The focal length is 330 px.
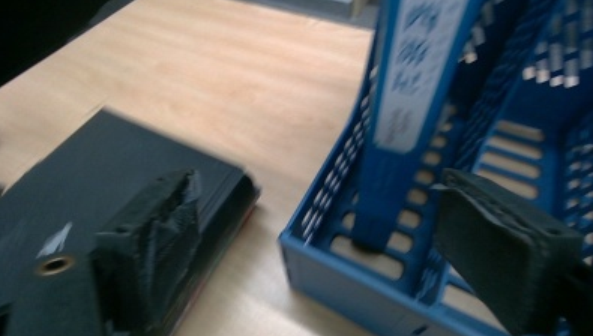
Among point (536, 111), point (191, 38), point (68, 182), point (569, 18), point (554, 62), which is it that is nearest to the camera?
point (68, 182)

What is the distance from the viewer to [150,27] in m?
0.477

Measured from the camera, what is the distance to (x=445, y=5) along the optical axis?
4.12 inches

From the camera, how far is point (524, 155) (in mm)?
309

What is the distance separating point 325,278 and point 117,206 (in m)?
0.143

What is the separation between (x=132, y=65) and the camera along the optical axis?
42.3 cm

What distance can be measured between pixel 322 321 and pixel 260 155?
16.3 centimetres

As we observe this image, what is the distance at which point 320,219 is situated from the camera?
25.0 centimetres

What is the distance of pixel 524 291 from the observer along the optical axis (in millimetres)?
66

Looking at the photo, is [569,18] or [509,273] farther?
[569,18]

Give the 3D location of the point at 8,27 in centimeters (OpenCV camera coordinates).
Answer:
(-108.7, -53.0, 118.5)

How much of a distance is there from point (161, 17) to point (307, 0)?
1258mm

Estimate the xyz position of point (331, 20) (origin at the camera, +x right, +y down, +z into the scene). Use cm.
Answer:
(16.2, -69.8, 153.1)

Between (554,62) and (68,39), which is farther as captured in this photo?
(68,39)

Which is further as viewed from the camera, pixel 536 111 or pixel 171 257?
pixel 536 111

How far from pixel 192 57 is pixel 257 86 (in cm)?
11.1

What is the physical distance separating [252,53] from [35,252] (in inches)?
12.86

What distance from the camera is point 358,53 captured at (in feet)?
1.374

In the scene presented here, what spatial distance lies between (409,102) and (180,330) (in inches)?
8.61

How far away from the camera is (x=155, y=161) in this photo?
0.235 metres

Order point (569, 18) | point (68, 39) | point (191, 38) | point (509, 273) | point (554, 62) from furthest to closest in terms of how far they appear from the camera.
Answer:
point (68, 39) → point (191, 38) → point (554, 62) → point (569, 18) → point (509, 273)

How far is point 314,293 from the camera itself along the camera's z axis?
0.747 ft

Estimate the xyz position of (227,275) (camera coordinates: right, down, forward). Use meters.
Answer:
(-0.055, 0.085, 0.257)
